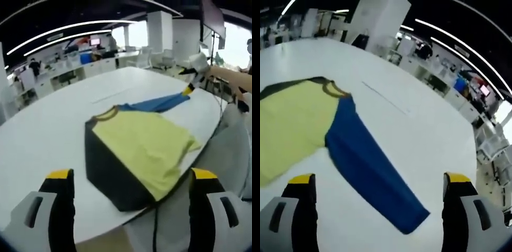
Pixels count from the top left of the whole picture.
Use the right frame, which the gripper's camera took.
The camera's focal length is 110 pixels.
The spot at (349, 152) sits 9.6 inches from the camera.
Looking through the camera, the spot at (368, 89) is about 18.5 inches away.
The distance from the blue sleeve at (365, 157) to the spot at (406, 140) is 6.0 inches.
The picture puts the blue sleeve at (365, 157) at a depth of 9.9 inches.
Relative to the camera, the spot at (378, 168) sits at a depth of 9.6 inches.
The spot at (446, 58) lies at roughly 183.7 inches from the camera.
Going straight from the spot at (368, 89) to the spot at (422, 155) covers 13.6 inches.
A straight line from the spot at (378, 168) to the spot at (293, 100) would be 13.2 inches long.
